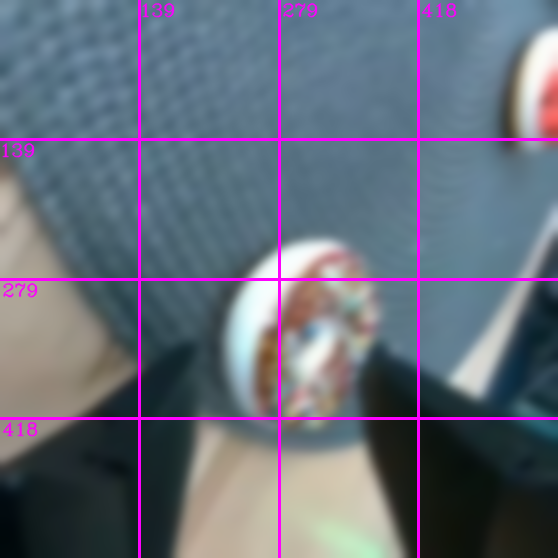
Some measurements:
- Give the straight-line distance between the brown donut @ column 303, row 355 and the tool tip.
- 0.009m
